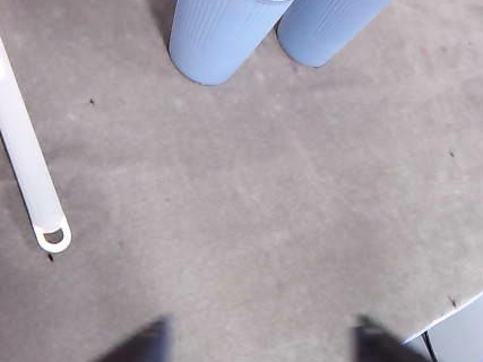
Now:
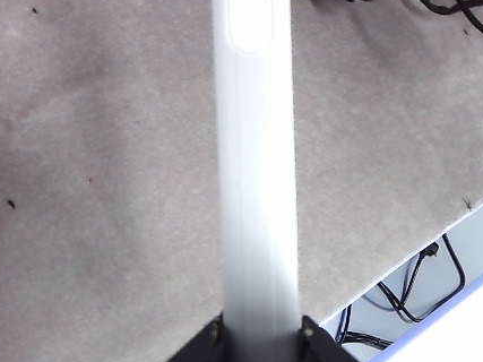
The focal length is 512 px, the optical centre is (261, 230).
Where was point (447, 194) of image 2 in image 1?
[434, 290]
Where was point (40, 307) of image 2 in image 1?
[62, 353]
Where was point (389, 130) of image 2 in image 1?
[384, 229]
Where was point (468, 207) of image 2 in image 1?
[454, 304]
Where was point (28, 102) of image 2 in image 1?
[77, 174]
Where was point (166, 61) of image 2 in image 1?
[196, 152]
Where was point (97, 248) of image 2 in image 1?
[120, 305]
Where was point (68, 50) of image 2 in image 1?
[115, 135]
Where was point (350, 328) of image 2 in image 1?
out of view
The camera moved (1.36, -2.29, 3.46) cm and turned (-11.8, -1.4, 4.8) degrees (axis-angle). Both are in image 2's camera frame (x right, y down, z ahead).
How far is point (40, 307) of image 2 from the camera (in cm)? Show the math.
In image 1: (62, 353)
Lens distortion: small
Without the rotation = (62, 353) rotated by (11.8, 1.4, -4.8) degrees = (88, 260)
Parallax in x = 88 - 40 = 48 px
Pixels from centre = 88 - 261 = -173 px
Depth = (focal length * move right - pixels from centre * move ahead) / parallax = (512 * 1.36 - (-173) * 3.46) / 48 = (696.32 - (-598.58)) / 48 = 1294.9 / 48 = 27.0 cm
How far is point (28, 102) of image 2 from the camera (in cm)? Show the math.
In image 1: (77, 174)
Lens distortion: small
Without the rotation = (77, 174) rotated by (11.8, 1.4, -4.8) degrees = (75, 80)
Parallax in x = 75 - 28 = 47 px
Pixels from centre = 75 - 261 = -186 px
Depth = (focal length * move right - pixels from centre * move ahead) / parallax = (512 * 1.36 - (-186) * 3.46) / 47 = (696.32 - (-643.56)) / 47 = 1339.88 / 47 = 28.5 cm
